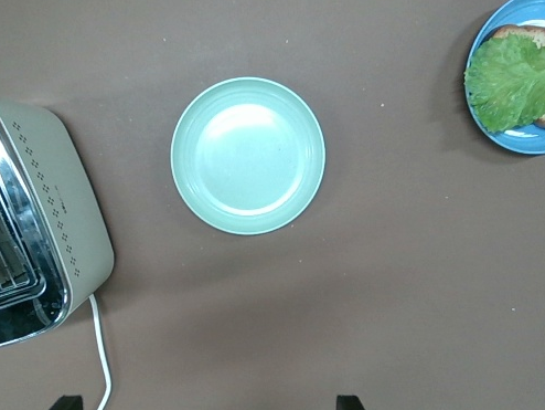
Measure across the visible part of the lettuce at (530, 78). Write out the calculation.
Physical size ≈ 9.9 cm
Opposite edges: (522, 37), (538, 117)
Size in pixels = √((538 - 522)² + (117 - 37)²) = 82 px
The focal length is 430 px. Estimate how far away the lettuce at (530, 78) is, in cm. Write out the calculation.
Depth = focal length · physical size / size in pixels = 430 · 9.9 / 82 = 51.9 cm
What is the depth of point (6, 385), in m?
0.644
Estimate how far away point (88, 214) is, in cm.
53.5
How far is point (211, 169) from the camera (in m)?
0.571
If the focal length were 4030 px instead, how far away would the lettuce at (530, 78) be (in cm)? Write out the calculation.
Depth = focal length · physical size / size in pixels = 4030 · 9.9 / 82 = 486.5 cm
